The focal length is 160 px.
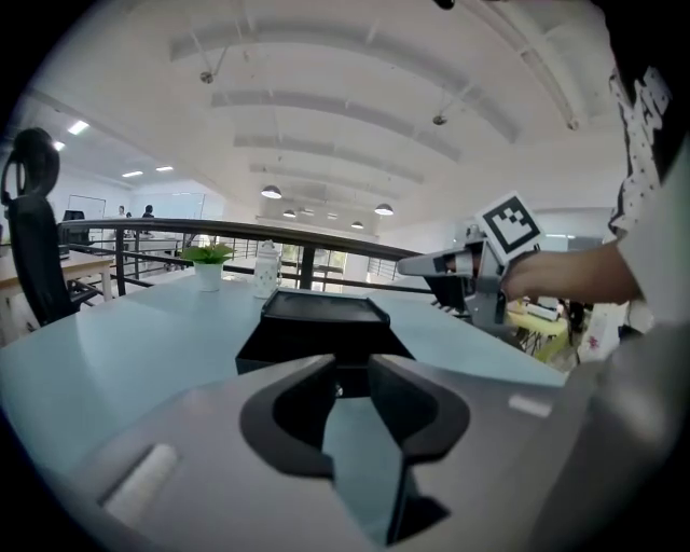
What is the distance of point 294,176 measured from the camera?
4815mm

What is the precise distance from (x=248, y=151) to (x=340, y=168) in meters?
2.787

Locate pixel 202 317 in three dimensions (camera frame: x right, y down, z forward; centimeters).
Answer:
(-35.9, 10.6, 30.6)

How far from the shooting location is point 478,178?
118.21 inches

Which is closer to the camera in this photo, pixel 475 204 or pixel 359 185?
pixel 475 204

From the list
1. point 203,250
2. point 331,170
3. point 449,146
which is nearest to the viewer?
point 203,250

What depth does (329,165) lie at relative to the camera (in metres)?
4.369

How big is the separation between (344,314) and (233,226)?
2.495ft

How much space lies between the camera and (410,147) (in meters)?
3.258

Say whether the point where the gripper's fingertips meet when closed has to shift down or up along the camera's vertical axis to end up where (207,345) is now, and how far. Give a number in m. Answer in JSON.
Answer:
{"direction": "down", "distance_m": 0.079}

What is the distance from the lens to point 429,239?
180.95 inches

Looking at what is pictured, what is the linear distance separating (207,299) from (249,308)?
15.6cm

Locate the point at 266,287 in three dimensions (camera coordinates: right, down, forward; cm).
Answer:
(-28.1, 4.5, 51.2)

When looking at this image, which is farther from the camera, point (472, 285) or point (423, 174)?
point (423, 174)

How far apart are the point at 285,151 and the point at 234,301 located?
507.5 cm

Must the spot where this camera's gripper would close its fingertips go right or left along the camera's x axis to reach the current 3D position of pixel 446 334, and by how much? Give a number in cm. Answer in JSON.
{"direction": "right", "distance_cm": 30.8}

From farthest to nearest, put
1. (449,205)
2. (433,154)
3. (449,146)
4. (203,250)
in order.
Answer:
(449,205) > (433,154) > (449,146) > (203,250)

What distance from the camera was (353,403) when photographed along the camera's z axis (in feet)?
0.624

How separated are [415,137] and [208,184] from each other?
5.122 m

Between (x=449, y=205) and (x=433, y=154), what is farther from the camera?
(x=449, y=205)

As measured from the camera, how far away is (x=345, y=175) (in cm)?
478.9

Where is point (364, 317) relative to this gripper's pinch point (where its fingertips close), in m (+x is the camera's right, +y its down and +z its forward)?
(0.023, 0.037, 0.217)

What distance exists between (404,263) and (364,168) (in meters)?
5.252

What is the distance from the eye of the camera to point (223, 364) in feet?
0.655

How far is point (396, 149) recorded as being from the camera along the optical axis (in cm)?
343.4

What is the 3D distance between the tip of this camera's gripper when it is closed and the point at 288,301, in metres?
0.273

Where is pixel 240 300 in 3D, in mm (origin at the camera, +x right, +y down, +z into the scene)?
(-353, 85, 464)
